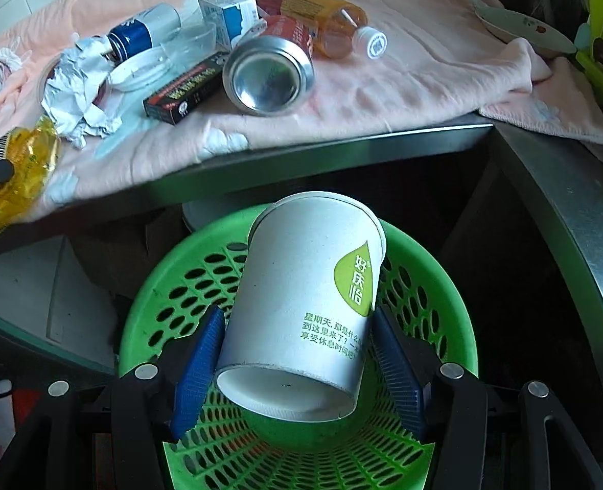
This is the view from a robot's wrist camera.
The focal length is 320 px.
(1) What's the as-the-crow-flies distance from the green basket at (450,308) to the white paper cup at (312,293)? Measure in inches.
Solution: 6.3 in
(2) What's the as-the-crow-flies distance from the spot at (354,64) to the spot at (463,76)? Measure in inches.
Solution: 4.3 in
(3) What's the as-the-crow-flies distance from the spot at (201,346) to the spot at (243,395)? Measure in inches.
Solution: 1.4 in
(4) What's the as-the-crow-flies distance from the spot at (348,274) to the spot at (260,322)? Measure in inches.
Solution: 1.4 in
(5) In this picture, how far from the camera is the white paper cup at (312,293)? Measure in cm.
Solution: 10.3 cm
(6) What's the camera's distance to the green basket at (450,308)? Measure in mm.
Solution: 216 mm
